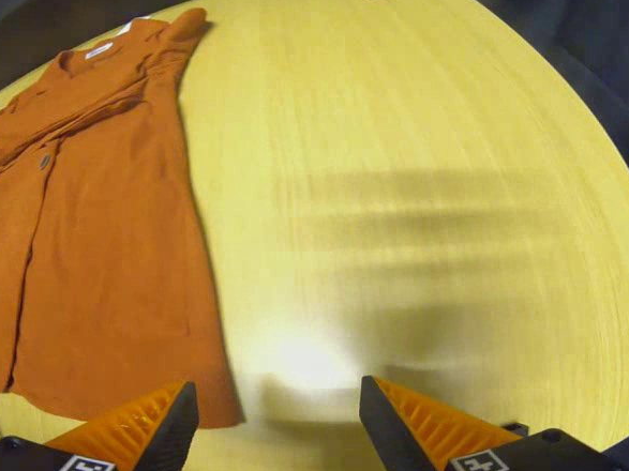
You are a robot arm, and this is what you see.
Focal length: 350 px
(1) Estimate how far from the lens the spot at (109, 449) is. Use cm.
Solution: 7.2
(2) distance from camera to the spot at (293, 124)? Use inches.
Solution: 10.9
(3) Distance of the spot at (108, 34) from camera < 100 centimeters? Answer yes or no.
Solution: yes
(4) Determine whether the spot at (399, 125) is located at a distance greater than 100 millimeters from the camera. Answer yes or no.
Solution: yes
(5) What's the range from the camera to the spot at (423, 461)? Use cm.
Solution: 7.6
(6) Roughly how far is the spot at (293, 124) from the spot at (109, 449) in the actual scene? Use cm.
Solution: 27.7
